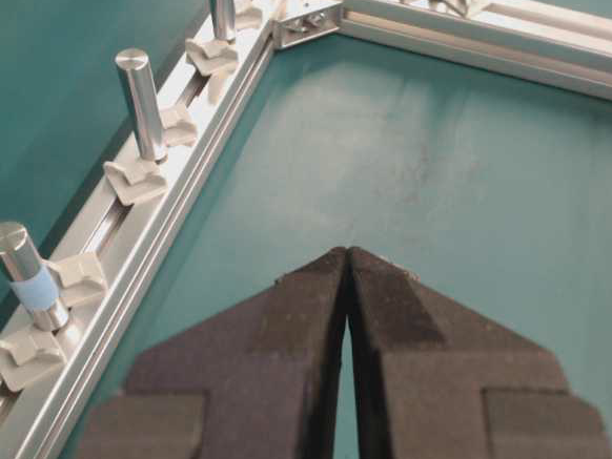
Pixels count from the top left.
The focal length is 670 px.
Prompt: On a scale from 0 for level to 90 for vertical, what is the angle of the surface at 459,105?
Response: 0°

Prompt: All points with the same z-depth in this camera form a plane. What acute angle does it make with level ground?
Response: 35°

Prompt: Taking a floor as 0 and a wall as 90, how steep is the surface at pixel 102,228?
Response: 53°

